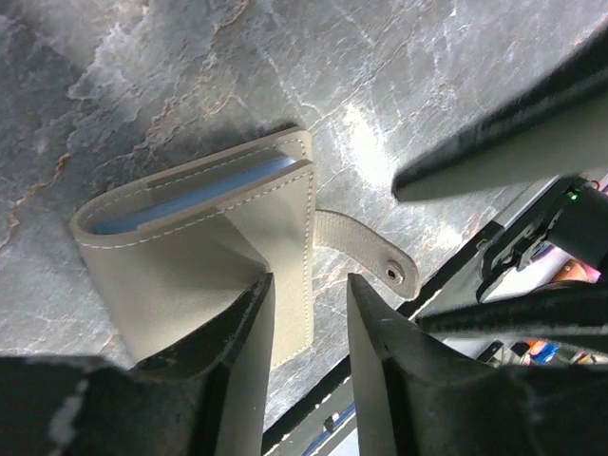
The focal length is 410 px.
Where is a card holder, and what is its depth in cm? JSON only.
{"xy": [215, 222], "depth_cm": 12.2}
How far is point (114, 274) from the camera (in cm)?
11.6
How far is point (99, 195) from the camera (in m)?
0.114
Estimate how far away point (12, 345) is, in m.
0.124
